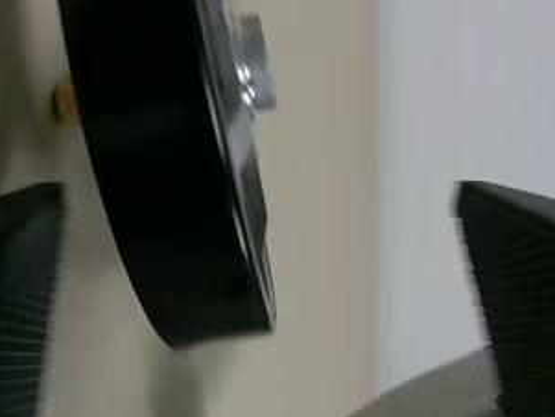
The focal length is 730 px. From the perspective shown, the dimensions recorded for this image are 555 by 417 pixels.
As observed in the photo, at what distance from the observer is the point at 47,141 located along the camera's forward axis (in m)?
0.116

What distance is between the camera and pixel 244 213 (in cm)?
9.4

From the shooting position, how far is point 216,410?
0.226m

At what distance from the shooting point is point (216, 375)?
22.5cm

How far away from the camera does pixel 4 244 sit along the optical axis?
7.9 cm

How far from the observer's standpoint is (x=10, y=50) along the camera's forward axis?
0.348 feet
